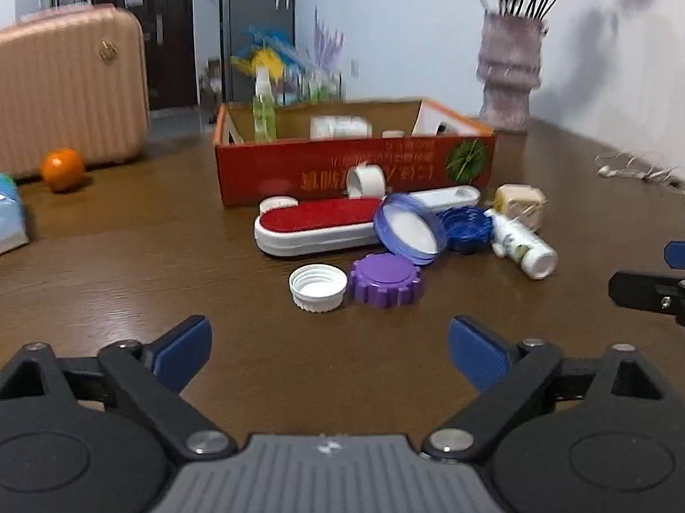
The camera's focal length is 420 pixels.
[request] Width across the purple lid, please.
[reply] 5.2 cm
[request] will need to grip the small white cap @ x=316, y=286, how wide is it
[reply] 3.9 cm
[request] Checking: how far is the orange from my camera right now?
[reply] 47.5 cm
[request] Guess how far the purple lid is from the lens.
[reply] 29.8 cm
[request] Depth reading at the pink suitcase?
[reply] 48.7 cm
